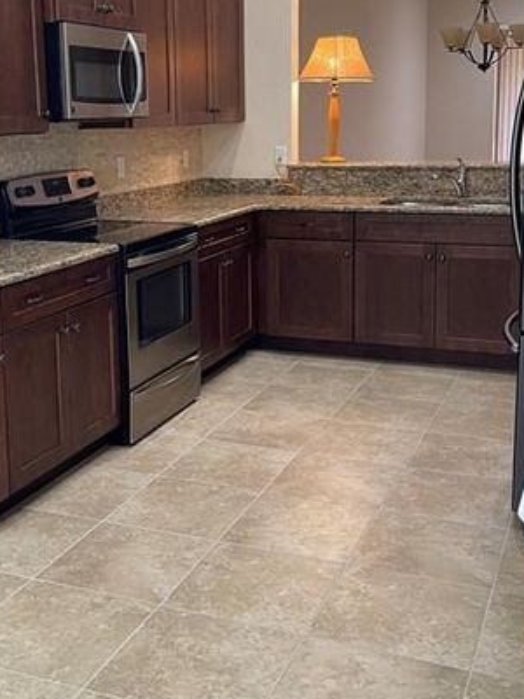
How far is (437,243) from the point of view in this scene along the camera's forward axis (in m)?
5.06

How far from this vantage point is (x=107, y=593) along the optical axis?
288cm

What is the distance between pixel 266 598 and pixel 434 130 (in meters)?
9.48

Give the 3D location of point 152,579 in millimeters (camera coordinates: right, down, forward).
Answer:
(-341, 706, 2962)

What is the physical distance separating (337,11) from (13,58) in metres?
4.70

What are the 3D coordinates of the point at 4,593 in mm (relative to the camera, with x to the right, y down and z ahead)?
(-781, 734, 2869)

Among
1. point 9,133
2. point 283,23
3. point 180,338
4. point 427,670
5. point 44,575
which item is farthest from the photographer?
point 283,23

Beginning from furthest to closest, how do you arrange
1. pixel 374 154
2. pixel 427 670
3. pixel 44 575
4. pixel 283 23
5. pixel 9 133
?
pixel 374 154
pixel 283 23
pixel 9 133
pixel 44 575
pixel 427 670

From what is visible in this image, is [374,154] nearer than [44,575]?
No

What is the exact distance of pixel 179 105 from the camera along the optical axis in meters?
5.03

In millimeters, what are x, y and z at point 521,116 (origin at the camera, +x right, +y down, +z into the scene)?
(874, -789, 3167)

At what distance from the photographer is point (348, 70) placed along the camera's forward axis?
220 inches

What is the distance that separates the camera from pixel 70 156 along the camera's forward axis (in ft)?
15.0

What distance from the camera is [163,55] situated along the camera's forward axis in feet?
15.9

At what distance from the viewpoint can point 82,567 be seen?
3.03 m

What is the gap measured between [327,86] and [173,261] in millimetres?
3520

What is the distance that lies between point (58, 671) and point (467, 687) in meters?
1.04

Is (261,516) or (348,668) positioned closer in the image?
(348,668)

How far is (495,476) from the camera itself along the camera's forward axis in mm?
3772

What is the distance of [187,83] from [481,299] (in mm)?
1986

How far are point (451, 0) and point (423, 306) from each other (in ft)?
23.9

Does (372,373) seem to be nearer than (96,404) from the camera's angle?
No

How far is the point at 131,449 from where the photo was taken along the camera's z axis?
4.03m
